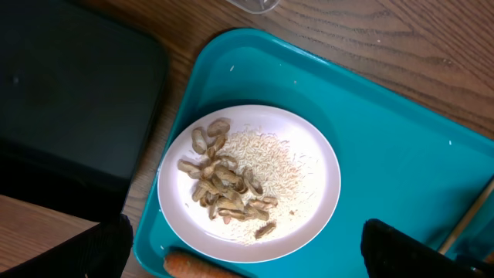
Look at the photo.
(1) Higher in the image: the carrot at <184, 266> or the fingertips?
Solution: the fingertips
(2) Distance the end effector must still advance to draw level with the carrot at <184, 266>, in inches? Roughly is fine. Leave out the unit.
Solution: 5
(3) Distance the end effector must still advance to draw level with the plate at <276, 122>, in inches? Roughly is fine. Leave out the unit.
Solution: 6
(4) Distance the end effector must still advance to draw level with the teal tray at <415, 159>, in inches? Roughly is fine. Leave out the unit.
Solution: 7
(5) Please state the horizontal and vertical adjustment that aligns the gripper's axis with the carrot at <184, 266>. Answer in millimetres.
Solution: 74 to the left, 190 down
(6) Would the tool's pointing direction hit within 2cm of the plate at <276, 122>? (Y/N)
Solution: N
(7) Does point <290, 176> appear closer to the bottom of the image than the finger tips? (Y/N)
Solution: N
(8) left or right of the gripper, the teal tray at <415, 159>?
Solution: right
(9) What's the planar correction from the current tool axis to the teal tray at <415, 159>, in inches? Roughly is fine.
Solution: 7 to the right, 3 down
